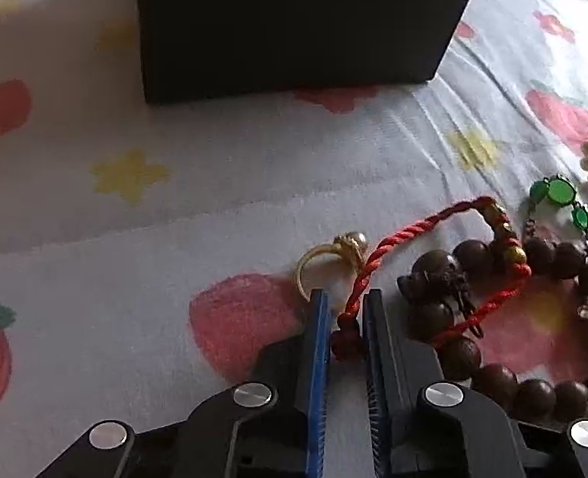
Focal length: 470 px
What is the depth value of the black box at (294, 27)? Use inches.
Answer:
6.0 inches
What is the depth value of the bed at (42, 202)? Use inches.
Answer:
5.5 inches
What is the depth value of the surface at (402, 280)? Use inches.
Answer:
5.3 inches
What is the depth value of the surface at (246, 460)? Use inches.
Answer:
2.8 inches
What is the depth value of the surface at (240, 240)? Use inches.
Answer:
5.7 inches
